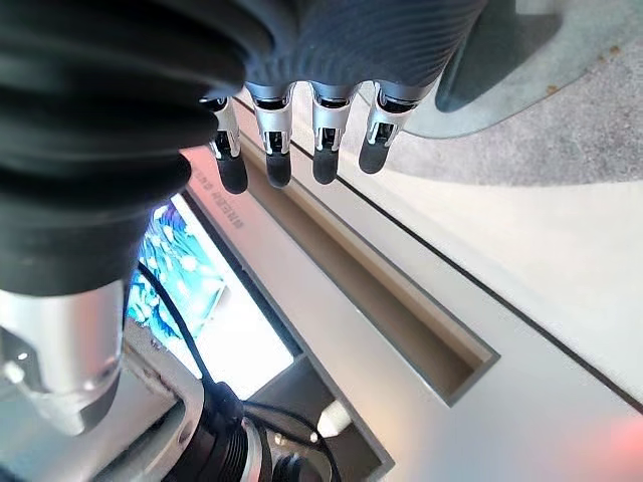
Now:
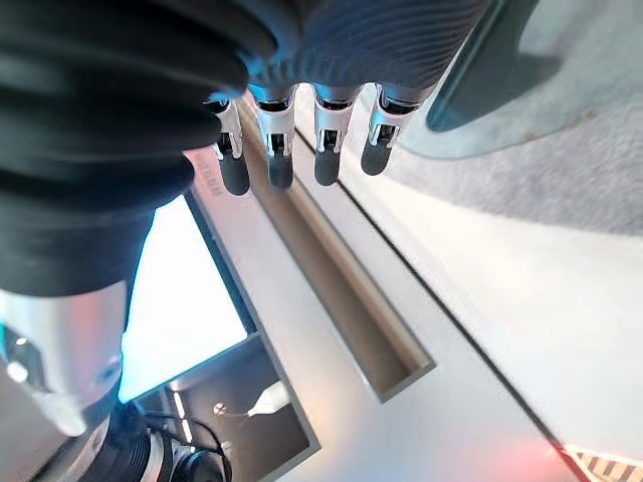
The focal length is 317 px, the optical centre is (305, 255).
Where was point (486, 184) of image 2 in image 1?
[512, 156]
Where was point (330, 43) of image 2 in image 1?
on the gripper
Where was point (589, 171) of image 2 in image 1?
[620, 117]
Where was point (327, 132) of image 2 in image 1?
on the gripper
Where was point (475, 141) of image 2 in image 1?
[492, 110]
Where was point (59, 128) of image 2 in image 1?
on the gripper
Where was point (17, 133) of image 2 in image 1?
on the gripper
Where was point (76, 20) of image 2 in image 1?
on the gripper
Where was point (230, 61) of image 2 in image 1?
on the gripper
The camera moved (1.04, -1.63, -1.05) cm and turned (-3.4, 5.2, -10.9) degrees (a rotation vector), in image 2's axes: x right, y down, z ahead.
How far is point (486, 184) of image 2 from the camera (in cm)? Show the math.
In image 1: (512, 156)
Lens distortion: small
Without the rotation = (512, 156) rotated by (3.4, -5.2, 10.9) degrees = (492, 178)
Disparity in x = 492 − 486 = 6 px, too small to triangulate
Depth ≈ 100.1 cm
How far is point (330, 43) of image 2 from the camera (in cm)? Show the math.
In image 1: it moves with the camera, so can't triangulate
Depth ≈ 7.0 cm
